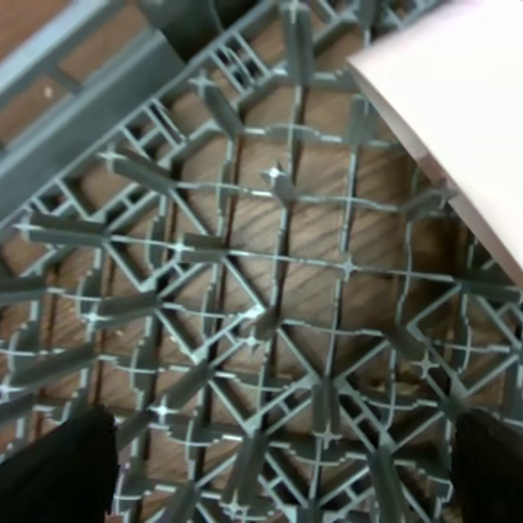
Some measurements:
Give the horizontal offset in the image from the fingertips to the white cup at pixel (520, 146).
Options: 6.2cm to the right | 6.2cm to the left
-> 6.2cm to the right
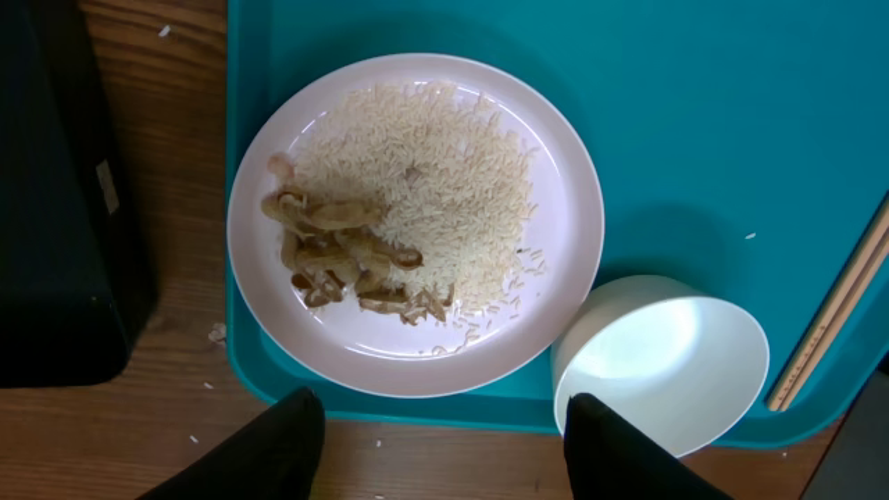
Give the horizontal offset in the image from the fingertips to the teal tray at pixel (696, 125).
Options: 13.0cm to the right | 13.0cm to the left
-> 13.0cm to the right
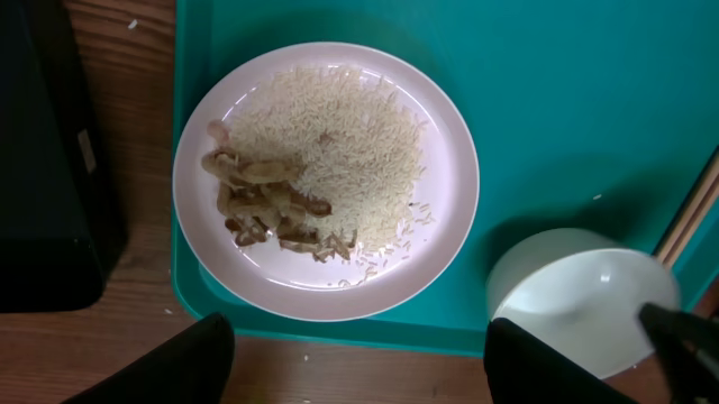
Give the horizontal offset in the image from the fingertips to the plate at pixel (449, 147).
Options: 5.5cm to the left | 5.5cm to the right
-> 5.5cm to the right
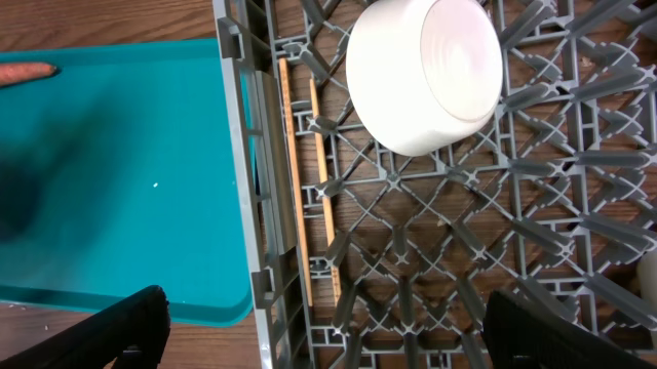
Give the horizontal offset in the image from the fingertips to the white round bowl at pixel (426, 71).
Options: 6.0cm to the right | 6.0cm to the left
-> 6.0cm to the right
